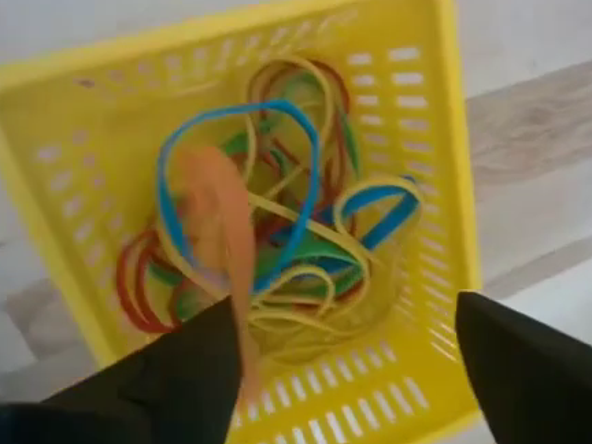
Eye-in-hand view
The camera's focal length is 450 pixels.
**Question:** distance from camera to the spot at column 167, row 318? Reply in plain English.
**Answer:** From where the picture was taken, the spot at column 167, row 318 is about 15.5 centimeters away.

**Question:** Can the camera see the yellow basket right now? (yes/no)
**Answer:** Yes

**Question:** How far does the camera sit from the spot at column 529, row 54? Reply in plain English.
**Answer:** The spot at column 529, row 54 sits 18.5 centimeters from the camera.

